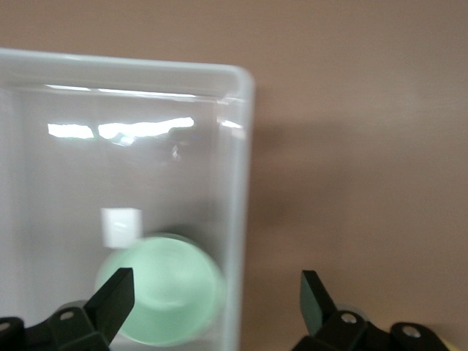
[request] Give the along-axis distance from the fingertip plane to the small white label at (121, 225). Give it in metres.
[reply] 0.157m
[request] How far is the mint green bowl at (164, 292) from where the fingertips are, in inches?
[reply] 7.9in
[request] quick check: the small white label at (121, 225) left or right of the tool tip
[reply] Left
